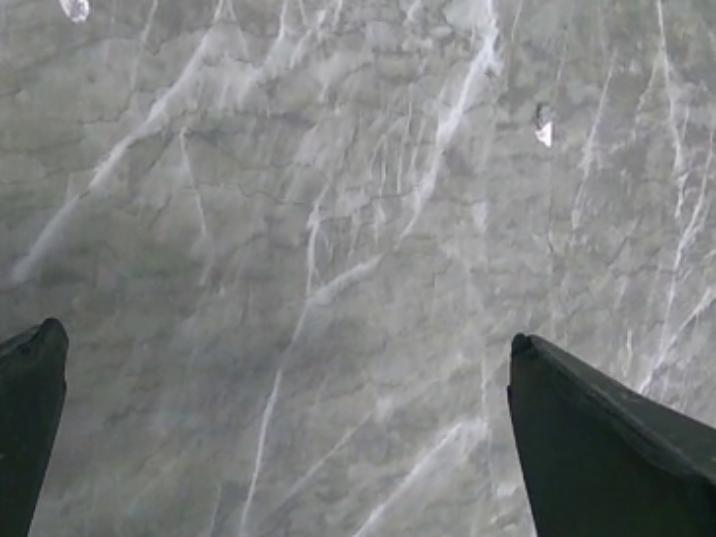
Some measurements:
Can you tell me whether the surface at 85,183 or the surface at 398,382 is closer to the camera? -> The surface at 85,183
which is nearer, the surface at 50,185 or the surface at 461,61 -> The surface at 50,185
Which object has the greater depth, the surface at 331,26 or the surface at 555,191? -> The surface at 555,191
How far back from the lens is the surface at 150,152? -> Around 193 millimetres
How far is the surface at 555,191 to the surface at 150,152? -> Around 163 millimetres
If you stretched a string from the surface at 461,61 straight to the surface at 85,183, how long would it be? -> Around 137 millimetres
